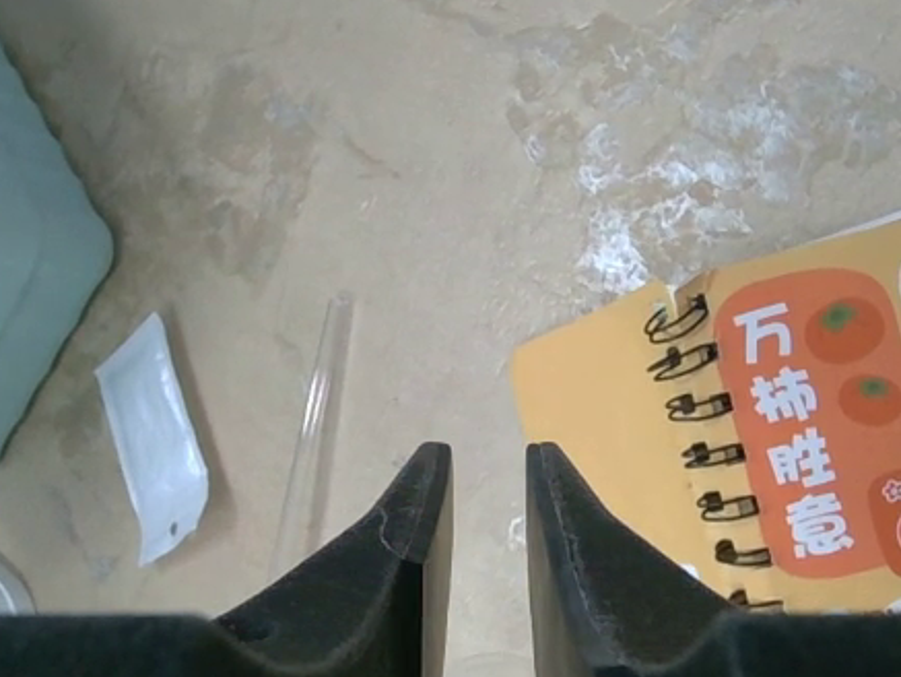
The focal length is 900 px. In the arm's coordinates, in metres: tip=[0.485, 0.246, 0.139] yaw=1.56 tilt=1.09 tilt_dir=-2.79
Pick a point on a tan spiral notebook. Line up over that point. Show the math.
Tan spiral notebook: pixel (798, 409)
Going straight down, the gripper lands at: (695, 454)
Offset right in the image ~ 0.026 m
Offset up in the image ~ 0.011 m
Image right, in the arm's axes = (cos(yaw), sin(yaw)) = (cos(1.56), sin(1.56)) = (0.011, 1.000)
Image up, in the arm's axes = (-sin(yaw), cos(yaw)) = (-1.000, 0.011)
Move = offset right * image right + offset up * image up = 0.026 * (0.011, 1.000) + 0.011 * (-1.000, 0.011) = (-0.011, 0.026) m
Goal = tip + move = (0.485, 0.246) + (-0.011, 0.026) = (0.474, 0.272) m
Length of the move = sqrt((-0.011)**2 + 0.026**2) = 0.028 m
Lined up already (within 0.02 m)? 0.028 >= 0.02, so no
